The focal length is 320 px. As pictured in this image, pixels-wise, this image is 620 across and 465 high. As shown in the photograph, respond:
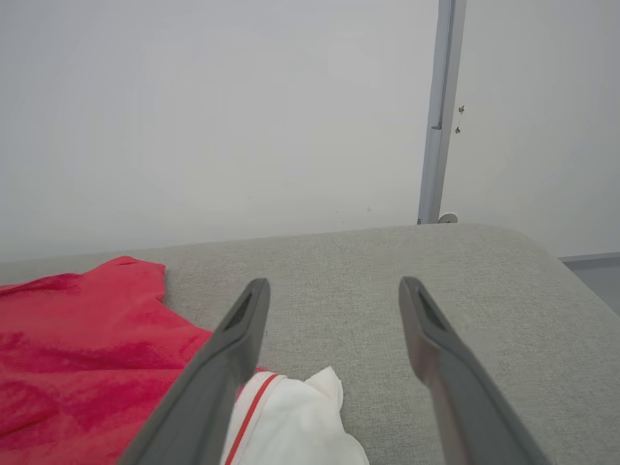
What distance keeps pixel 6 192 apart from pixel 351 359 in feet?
2.212

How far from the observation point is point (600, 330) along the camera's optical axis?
29.1 cm

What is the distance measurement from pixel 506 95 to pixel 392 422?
628 mm

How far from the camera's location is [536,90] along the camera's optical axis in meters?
0.592

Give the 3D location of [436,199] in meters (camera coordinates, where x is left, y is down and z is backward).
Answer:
(-0.278, -0.072, -0.694)

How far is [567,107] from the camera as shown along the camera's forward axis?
610 mm

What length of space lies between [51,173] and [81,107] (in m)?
0.138

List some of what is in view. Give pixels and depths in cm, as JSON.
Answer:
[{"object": "grey post", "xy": [441, 110], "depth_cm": 59.6}]

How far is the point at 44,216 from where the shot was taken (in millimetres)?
610

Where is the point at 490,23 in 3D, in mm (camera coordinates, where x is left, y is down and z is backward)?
(-312, -362, -530)

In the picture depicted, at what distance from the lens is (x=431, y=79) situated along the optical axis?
1.705 feet

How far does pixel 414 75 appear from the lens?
51.7cm

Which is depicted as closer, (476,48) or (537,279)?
(537,279)

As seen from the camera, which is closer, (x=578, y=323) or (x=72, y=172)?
(x=578, y=323)

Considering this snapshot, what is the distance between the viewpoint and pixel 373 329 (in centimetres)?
30.9

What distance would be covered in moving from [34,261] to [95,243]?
0.485 feet

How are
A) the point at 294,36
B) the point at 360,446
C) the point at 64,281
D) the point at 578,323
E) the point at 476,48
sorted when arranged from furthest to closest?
the point at 476,48 → the point at 294,36 → the point at 64,281 → the point at 578,323 → the point at 360,446

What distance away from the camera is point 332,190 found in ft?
2.018
